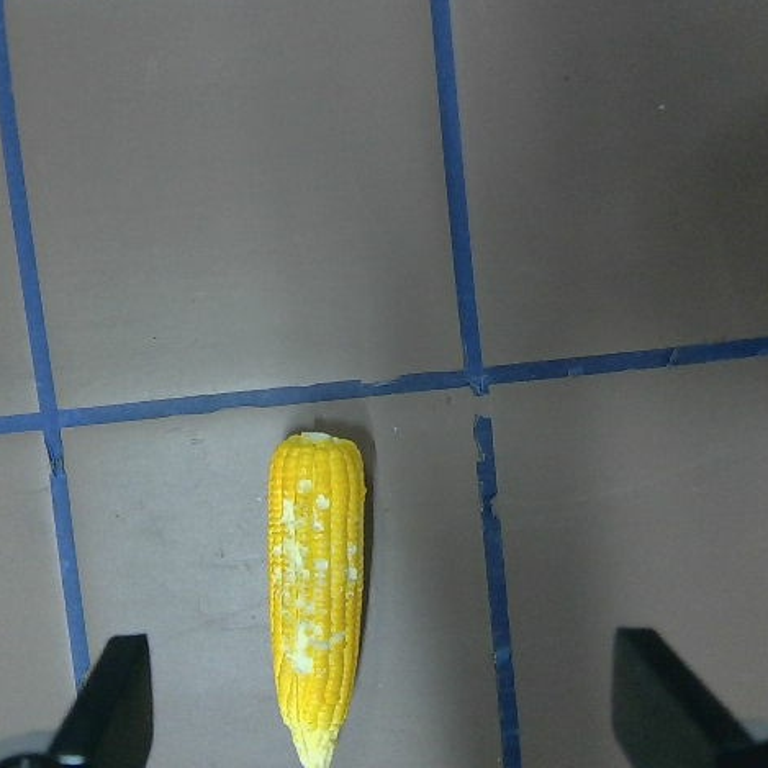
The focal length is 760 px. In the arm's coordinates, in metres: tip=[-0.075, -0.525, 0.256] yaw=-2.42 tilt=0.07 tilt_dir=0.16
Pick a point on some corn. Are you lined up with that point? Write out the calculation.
Corn: pixel (318, 490)
Where the gripper would land: (369, 449)
Error right in the image ~ -0.025 m
Error up in the image ~ -0.012 m
Image right, in the arm's axes = (cos(yaw), sin(yaw)) = (cos(-2.42), sin(-2.42)) = (-0.751, -0.661)
Image up, in the arm's axes = (-sin(yaw), cos(yaw)) = (0.661, -0.751)
Move = error right * image right + error up * image up = -0.025 * (-0.751, -0.661) + (-0.012) * (0.661, -0.751) = (0.011, 0.026) m
Goal = tip + move = (-0.075, -0.525) + (0.011, 0.026) = (-0.064, -0.499) m
Length of the move = sqrt(0.011**2 + 0.026**2) = 0.028 m
Lined up (within 0.02 m)? 0.028 >= 0.02, so no
